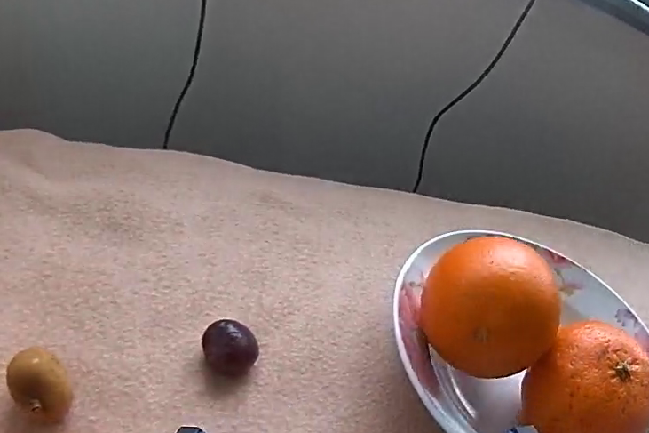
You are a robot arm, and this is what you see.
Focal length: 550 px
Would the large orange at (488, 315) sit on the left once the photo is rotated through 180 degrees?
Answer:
Yes.
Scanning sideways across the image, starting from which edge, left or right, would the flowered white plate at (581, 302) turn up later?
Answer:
Left.
